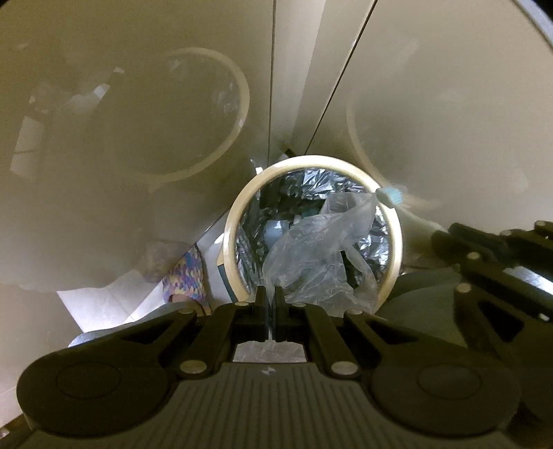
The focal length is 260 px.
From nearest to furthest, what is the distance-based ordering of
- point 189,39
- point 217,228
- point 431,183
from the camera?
point 189,39 < point 431,183 < point 217,228

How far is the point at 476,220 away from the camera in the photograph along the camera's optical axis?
264 millimetres

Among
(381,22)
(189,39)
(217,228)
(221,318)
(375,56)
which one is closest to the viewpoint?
(221,318)

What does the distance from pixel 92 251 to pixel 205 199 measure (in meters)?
0.217

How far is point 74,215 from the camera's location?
0.159 metres

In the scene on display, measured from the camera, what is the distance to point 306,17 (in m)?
0.177

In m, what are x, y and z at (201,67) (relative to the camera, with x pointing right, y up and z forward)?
(-0.051, 0.117, 0.153)

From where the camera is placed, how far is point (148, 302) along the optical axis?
66.4 cm

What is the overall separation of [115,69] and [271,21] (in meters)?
0.131

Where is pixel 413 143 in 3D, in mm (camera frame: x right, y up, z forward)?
(171, 104, 262)

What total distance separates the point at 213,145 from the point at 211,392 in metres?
0.272

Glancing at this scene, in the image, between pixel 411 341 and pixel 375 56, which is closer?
pixel 411 341

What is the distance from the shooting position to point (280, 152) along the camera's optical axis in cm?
53.6

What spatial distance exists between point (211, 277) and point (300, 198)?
0.341m

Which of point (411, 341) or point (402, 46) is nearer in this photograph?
point (411, 341)

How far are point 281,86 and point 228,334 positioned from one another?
28.6 cm

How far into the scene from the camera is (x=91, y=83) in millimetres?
90

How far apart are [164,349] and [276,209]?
1.381 ft

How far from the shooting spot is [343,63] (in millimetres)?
232

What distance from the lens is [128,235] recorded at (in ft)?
0.909

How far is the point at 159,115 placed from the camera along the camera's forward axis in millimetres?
163

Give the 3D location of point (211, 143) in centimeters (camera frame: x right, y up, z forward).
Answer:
(-6.8, 9.7, 26.9)
